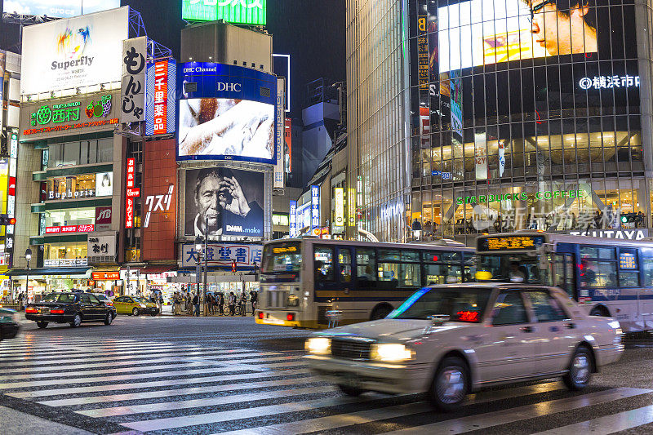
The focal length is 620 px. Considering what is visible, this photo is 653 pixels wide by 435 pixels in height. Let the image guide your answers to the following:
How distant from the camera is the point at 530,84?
155ft

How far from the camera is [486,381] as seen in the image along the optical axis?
8.17 m

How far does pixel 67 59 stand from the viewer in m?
71.9

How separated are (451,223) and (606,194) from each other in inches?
443

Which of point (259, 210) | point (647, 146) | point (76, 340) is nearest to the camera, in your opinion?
point (76, 340)

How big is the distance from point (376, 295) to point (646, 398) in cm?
1090

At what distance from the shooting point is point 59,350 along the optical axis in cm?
1608

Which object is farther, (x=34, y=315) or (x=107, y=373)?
(x=34, y=315)

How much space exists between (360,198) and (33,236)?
122 ft

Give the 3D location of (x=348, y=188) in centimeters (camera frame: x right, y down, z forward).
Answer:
(259, -330, 7206)

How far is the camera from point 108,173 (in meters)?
67.8

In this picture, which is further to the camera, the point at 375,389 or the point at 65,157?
the point at 65,157

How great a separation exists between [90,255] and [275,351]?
56.0 meters

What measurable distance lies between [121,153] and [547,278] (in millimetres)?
58732

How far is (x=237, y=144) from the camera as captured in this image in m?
64.5

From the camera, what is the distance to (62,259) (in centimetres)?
6869

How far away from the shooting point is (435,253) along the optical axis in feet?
69.7

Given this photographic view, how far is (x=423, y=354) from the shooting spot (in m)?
7.49

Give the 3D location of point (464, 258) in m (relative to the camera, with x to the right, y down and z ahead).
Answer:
(4.91, 1.45, 22.14)

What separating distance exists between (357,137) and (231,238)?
57.5 ft

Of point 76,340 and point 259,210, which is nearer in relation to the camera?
point 76,340

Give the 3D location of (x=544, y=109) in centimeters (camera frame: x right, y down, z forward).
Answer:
(1627, -806, 4666)

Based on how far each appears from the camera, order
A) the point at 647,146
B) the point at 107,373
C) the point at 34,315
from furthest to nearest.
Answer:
the point at 647,146 > the point at 34,315 > the point at 107,373
